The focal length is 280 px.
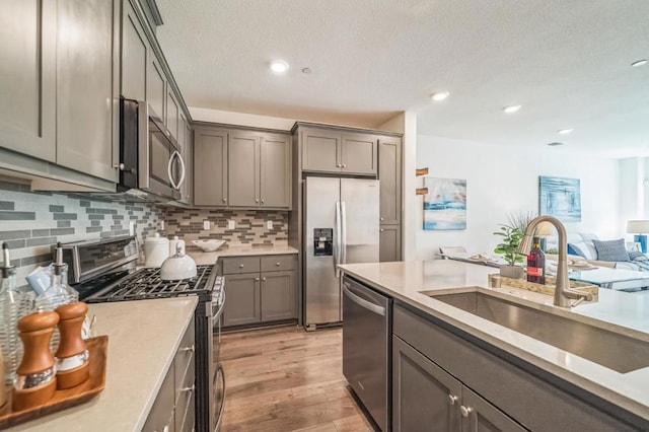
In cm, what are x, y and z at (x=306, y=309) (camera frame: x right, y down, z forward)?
(-20, 104, 306)

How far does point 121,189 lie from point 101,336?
0.60 metres

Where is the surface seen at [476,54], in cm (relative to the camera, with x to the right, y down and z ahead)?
(126, -134, 229)

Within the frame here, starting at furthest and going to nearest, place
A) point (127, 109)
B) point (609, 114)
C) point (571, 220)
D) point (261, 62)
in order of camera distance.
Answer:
1. point (571, 220)
2. point (609, 114)
3. point (261, 62)
4. point (127, 109)

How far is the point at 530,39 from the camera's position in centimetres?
208

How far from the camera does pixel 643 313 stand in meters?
1.00

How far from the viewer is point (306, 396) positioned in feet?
6.36

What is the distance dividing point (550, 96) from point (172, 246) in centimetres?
431

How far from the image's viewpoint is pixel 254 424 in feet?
5.48

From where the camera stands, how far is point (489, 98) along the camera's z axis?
3.21m

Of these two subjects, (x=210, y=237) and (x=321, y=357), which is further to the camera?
(x=210, y=237)

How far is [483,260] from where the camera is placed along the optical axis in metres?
3.85

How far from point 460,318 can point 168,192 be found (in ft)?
5.22

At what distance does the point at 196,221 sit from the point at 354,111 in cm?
241

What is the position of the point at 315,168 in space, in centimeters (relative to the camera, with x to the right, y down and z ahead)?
(-10, -55, 321)

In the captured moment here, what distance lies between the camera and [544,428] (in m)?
0.70

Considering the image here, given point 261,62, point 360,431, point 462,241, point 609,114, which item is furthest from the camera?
point 462,241

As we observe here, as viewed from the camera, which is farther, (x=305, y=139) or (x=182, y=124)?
(x=305, y=139)

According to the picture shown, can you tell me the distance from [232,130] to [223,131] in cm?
10

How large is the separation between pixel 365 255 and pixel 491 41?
229 centimetres

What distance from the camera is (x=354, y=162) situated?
3381 mm

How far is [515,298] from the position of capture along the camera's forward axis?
48.9 inches

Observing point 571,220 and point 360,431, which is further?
point 571,220
